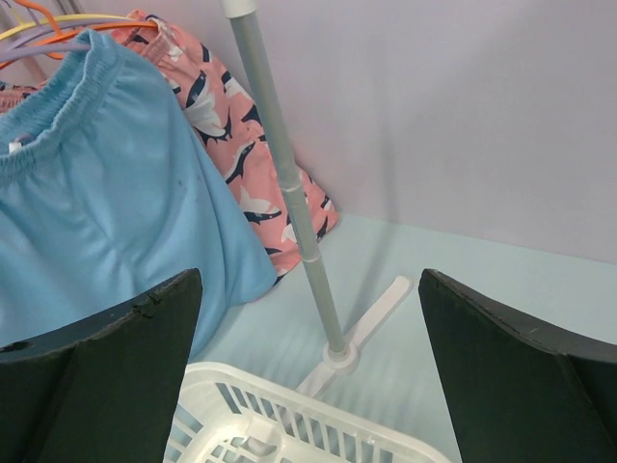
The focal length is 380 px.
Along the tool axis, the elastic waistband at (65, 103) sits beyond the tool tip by 27 cm.
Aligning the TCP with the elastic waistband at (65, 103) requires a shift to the left.
